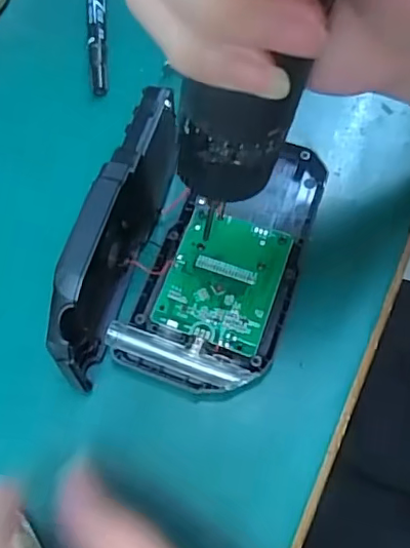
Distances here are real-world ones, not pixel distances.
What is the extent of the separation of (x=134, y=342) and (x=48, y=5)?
207mm

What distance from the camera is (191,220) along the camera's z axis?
24.7cm

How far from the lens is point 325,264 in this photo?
290mm

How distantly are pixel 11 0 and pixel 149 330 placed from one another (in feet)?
0.679

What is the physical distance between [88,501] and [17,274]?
0.119 metres

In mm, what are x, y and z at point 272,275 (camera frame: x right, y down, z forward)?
(27, 0, 242)

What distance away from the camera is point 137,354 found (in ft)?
0.751

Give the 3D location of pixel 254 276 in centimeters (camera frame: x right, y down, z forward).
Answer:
(2.0, 0.1, 24.3)

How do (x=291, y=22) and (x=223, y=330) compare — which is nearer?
(x=291, y=22)

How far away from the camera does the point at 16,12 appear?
1.017ft

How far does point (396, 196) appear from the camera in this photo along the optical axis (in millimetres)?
291

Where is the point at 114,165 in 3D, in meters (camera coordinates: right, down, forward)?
(-0.032, -0.039, 0.206)

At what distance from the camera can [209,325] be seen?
235 millimetres

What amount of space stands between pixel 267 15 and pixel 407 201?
18.7 cm

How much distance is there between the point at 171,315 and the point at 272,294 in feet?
0.136

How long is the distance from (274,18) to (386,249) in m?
0.186

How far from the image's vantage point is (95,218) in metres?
0.196

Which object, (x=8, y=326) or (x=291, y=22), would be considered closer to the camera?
(x=291, y=22)

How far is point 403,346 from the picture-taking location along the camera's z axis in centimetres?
35.9

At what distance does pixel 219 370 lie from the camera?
0.741 feet
